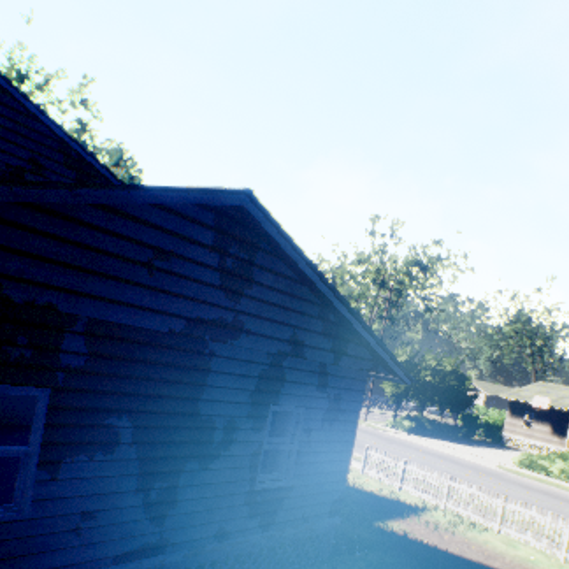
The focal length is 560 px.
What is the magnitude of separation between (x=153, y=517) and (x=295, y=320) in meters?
4.19

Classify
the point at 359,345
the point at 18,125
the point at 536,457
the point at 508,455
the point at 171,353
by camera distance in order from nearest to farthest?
the point at 171,353, the point at 359,345, the point at 18,125, the point at 536,457, the point at 508,455

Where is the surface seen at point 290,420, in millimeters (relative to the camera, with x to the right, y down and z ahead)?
(154, 3354, 13518)

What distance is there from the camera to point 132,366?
814cm

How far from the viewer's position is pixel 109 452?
7913 millimetres

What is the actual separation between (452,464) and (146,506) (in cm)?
2573

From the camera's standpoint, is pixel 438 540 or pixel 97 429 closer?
pixel 97 429

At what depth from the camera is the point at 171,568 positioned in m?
8.84

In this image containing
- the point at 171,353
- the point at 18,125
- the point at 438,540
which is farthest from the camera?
the point at 18,125

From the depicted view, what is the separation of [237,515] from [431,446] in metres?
29.9

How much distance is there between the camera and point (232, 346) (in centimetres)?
949

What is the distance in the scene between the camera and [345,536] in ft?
45.6

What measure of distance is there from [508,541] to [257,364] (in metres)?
11.3

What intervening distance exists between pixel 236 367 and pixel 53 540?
142 inches

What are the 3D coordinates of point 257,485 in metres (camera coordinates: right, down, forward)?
(-0.51, 3.72, 10.08)

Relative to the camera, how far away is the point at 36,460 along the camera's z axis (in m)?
7.18

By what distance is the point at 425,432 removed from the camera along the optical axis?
4606 cm

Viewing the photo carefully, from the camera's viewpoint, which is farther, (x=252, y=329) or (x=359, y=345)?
(x=359, y=345)

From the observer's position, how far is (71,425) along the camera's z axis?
7.52 meters

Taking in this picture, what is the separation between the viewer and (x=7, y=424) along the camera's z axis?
17157mm

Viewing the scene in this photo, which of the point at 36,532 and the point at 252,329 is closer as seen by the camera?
the point at 36,532

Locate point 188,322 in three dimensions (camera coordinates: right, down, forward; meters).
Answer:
(-1.37, 0.64, 8.82)

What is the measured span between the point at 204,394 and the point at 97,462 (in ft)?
6.29
